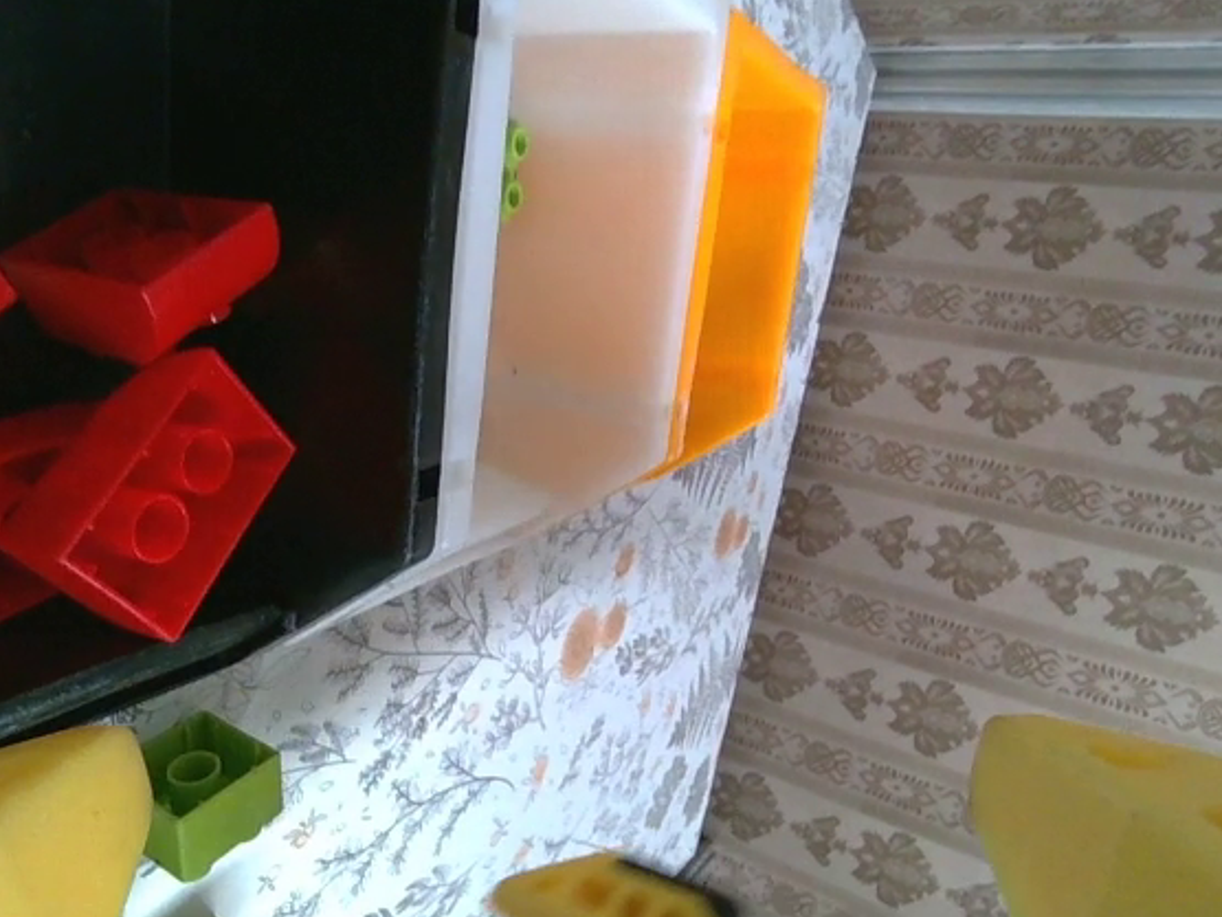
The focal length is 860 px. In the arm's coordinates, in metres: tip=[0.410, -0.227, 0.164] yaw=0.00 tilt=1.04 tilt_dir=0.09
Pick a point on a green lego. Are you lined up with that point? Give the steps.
Green lego: pixel (216, 779)
Where the gripper would land if lowered straight down: (32, 544)
Error right in the image ≈ 0.038 m
Error up in the image ≈ -0.091 m
Image right, in the arm's axes = (cos(yaw), sin(yaw)) = (cos(0.00), sin(0.00)) = (1.000, 0.000)
Image up, in the arm's axes = (-sin(yaw), cos(yaw)) = (0.000, 1.000)
Move = error right × image right + error up × image up = 0.038 × (1.000, 0.000) + (-0.091) × (0.000, 1.000) = (0.038, -0.091) m
Goal = tip + move = (0.410, -0.227) + (0.038, -0.091) = (0.448, -0.318) m
Distance to move = √(0.038² + (-0.091)²) = 0.099 m
Lined up (within 0.02 m)? 0.099 ≥ 0.02, so no
